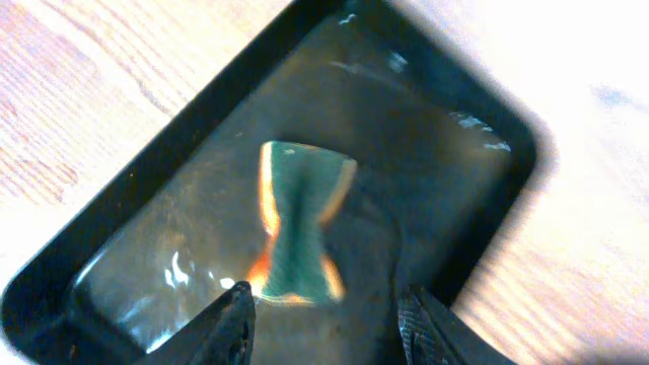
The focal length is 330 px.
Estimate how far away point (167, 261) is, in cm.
19.6
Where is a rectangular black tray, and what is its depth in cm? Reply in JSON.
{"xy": [46, 333], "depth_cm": 16.0}
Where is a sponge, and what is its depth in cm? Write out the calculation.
Position in the image: (307, 172)
Endpoints: (293, 304), (309, 147)
Size in pixels = √((309 - 293)² + (304 - 147)²) = 158 px
True size ≈ 8.8 cm
Distance from the camera = focal length × true size / size in pixels = 330 × 8.8 / 158 = 18.4 cm
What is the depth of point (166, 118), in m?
0.211
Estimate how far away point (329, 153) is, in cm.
19.3
